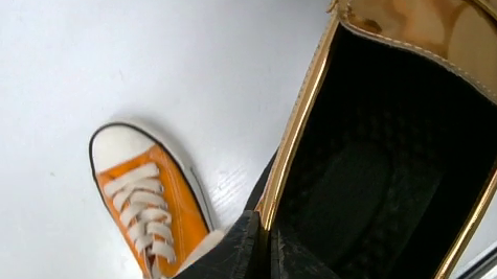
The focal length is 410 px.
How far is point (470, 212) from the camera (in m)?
0.14
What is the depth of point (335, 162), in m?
0.18
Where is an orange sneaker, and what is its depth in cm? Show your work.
Location: (151, 193)
Endpoints: (112, 215), (194, 173)
Size in the image = √((194 − 112)² + (215 − 173)²) = 92 px
Actual size ≈ 8.4 cm
Distance from the camera = focal length × actual size ÷ size in the image = 410 × 8.4 ÷ 92 = 37.4 cm
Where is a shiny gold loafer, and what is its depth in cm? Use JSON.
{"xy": [425, 78], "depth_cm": 17.0}
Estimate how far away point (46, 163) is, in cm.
42.8
